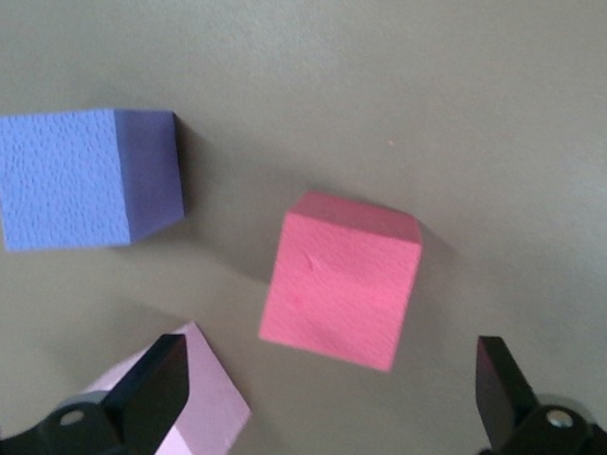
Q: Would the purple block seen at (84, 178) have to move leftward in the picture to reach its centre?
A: No
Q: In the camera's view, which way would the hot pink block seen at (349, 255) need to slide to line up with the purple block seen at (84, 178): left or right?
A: Left
